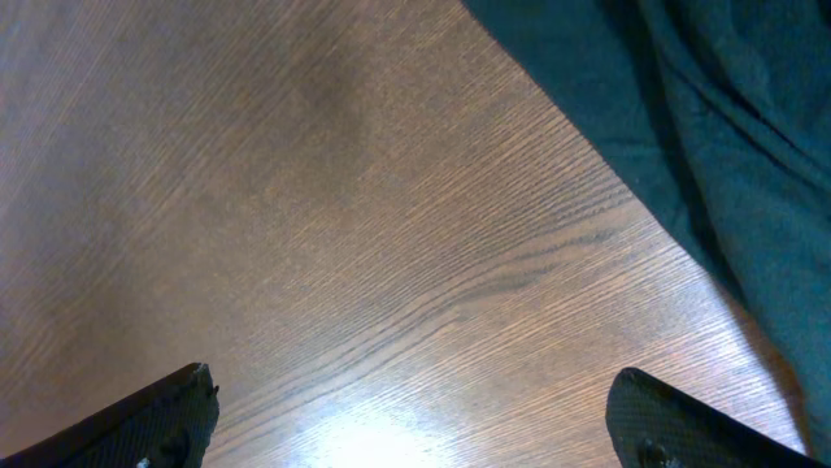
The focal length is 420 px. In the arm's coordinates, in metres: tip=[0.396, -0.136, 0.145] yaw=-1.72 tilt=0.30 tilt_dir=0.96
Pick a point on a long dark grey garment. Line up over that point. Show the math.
Long dark grey garment: pixel (688, 82)
Spot straight below the gripper: (487, 217)
Offset right in the image ≈ 0.085 m
Offset up in the image ≈ 0.071 m
Image right, in the arm's axes = (cos(yaw), sin(yaw)) = (cos(-1.72), sin(-1.72)) = (-0.149, -0.989)
Image up, in the arm's axes = (-sin(yaw), cos(yaw)) = (0.989, -0.149)
Move = offset right × image right + offset up × image up = 0.085 × (-0.149, -0.989) + 0.071 × (0.989, -0.149) = (0.058, -0.095) m
Target = tip + move = (0.396, -0.136) + (0.058, -0.095) = (0.454, -0.231) m
Distance to move = √(0.058² + (-0.095)²) = 0.111 m
Lined up to begin with (within 0.02 m)? 0.111 ≥ 0.02, so no
